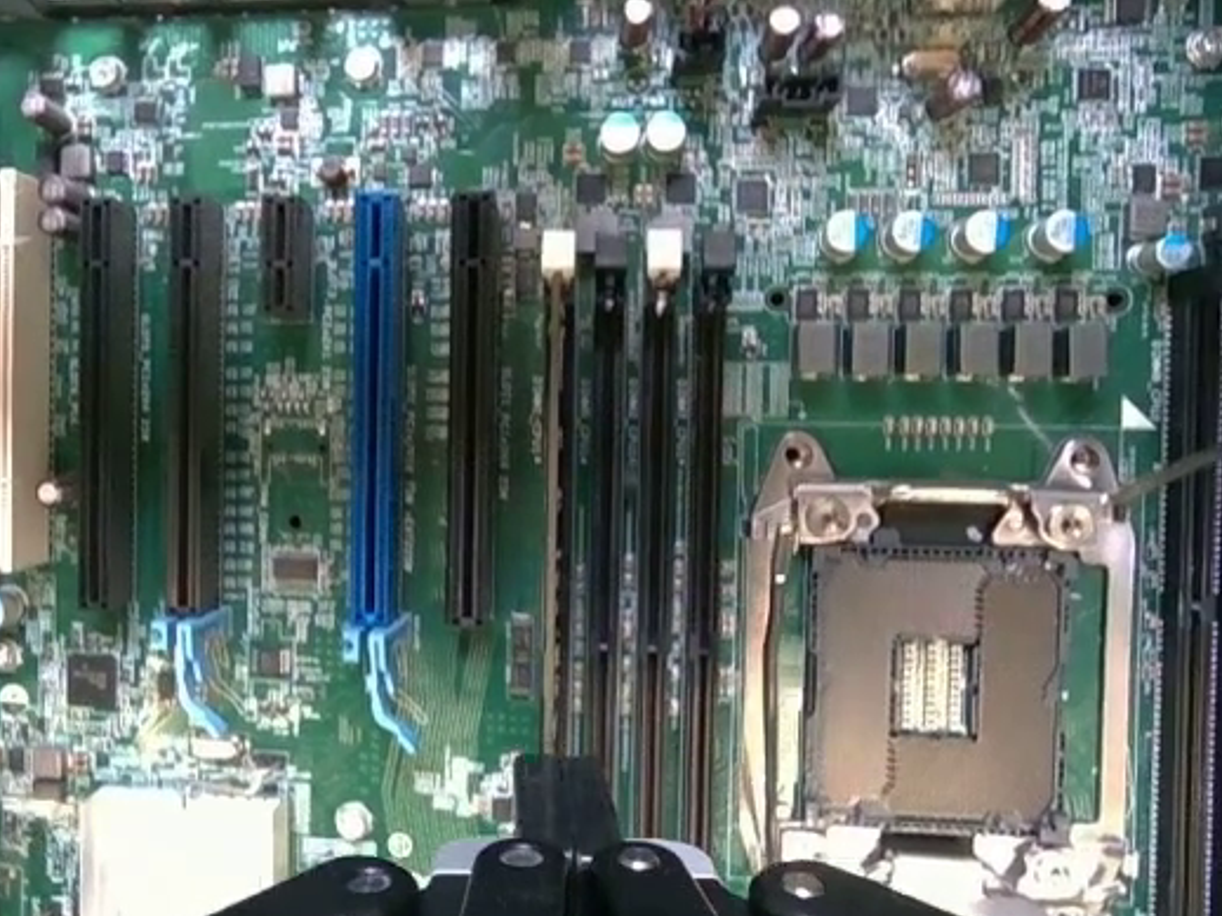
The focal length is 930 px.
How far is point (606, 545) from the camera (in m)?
0.195
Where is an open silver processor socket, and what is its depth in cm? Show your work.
Position in the image: (938, 686)
Opposite edges: (743, 695), (1132, 704)
Size in the image = √((1132 - 743)² + (704 - 695)²) = 389 px
True size ≈ 7.8 cm
Distance = focal length · true size / size in the image = 930 · 7.8 / 389 = 18.6 cm
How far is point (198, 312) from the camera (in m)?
0.199
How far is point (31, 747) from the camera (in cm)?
21.3
